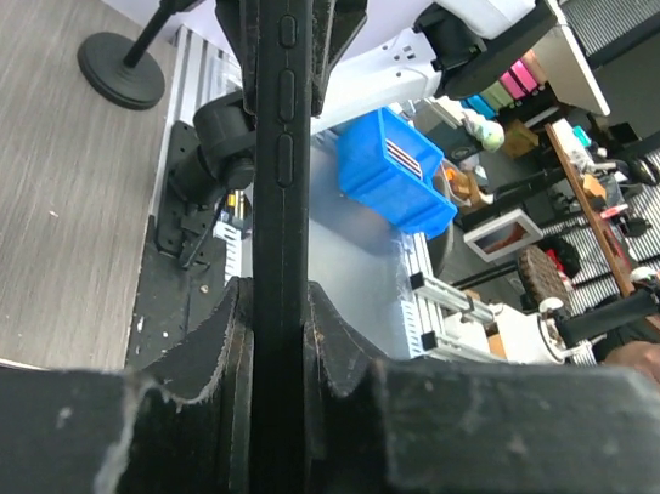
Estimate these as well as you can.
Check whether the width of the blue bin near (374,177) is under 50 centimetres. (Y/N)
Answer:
Y
